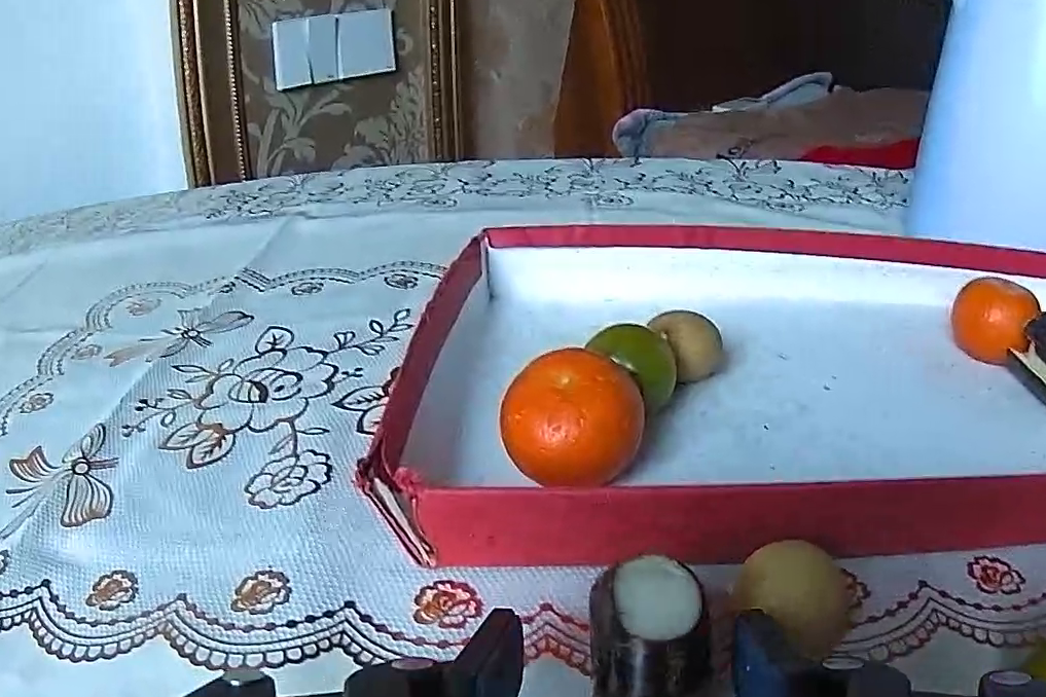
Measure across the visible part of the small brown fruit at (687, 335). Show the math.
Actual size ≈ 2.9 cm
Opposite edges: (673, 310), (712, 376)
Size in pixels = √((712 - 673)² + (376 - 310)²) = 77 px
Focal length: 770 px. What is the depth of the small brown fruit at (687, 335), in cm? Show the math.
Distance = focal length · actual size / size in pixels = 770 · 2.9 / 77 = 29.0 cm
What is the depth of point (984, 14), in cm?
36.0
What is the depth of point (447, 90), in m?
1.020
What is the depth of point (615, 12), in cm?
110.4
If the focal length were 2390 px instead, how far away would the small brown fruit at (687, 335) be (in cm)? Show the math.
Distance = focal length · actual size / size in pixels = 2390 · 2.9 / 77 = 90.0 cm
